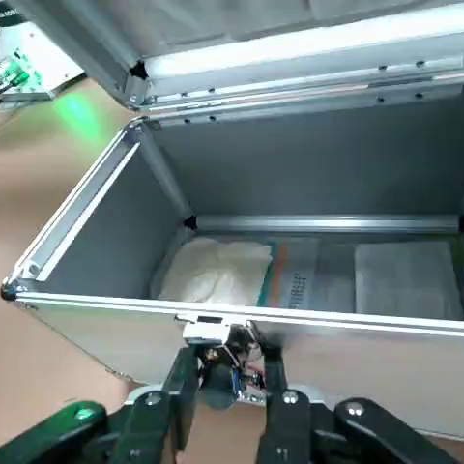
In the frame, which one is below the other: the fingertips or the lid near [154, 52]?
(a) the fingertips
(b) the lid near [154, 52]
a
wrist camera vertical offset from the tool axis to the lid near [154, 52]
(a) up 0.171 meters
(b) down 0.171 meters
a
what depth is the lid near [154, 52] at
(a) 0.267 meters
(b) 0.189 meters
a
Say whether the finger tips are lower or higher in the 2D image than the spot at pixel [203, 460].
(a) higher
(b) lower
a
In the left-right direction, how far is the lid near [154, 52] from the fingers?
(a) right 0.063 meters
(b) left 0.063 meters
b
